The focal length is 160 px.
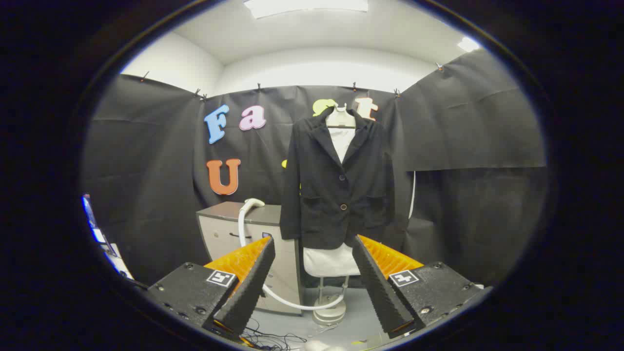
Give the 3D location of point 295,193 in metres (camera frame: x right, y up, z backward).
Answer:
(-0.081, -0.054, -0.623)

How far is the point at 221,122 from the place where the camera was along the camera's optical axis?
1045 millimetres

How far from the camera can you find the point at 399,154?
3.667ft

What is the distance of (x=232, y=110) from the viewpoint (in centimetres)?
104.9

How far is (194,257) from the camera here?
88.9cm

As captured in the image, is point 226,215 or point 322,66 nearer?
point 226,215

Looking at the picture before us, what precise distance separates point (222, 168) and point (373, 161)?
107.5 centimetres

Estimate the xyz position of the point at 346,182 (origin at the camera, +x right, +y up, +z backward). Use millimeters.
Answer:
(118, -1, -610)

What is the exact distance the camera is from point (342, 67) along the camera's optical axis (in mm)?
1127

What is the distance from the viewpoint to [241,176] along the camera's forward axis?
1.098 meters

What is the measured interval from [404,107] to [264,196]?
1343 mm

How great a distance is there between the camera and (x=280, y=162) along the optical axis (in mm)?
1075

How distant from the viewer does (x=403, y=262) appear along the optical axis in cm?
9.3

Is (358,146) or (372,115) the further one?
(372,115)

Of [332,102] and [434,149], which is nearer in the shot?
[434,149]

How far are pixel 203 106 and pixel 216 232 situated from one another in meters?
1.267

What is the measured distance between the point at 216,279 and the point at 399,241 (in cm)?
141.1

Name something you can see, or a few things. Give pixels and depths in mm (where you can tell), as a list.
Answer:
- lit screen [93,225]
- grey cabinet [229,229]: 653 mm
- black blazer [336,185]: 613 mm
- white dress form [331,261]: 615 mm
